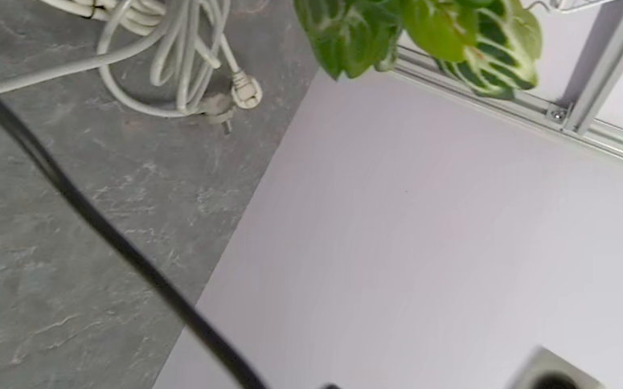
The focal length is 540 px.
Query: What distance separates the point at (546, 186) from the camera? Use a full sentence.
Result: In this image, the depth of the point at (546, 186) is roughly 76.2 cm.
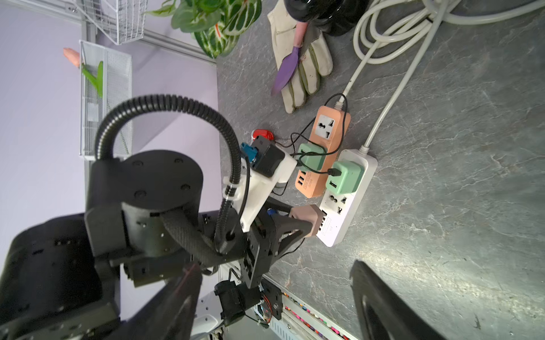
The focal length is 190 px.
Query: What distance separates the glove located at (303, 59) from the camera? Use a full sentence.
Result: In this image, the depth of the glove located at (303, 59) is roughly 39.8 cm.
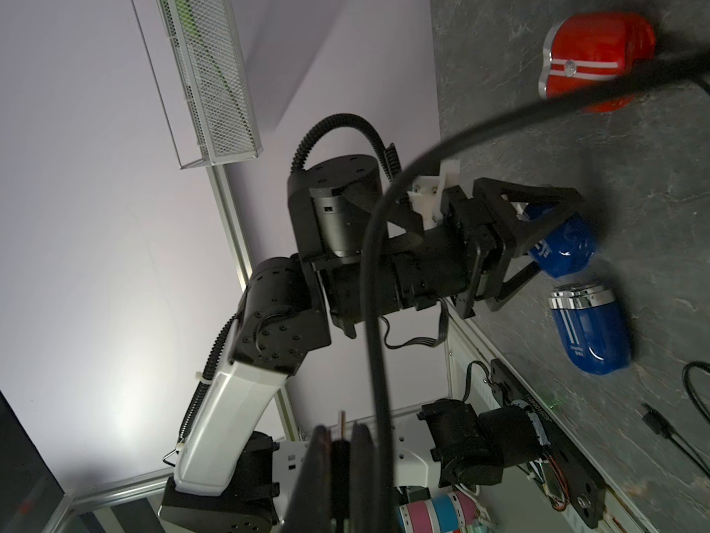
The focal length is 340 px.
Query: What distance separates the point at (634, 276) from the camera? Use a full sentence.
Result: In this image, the depth of the point at (634, 276) is roughly 27.0 cm.
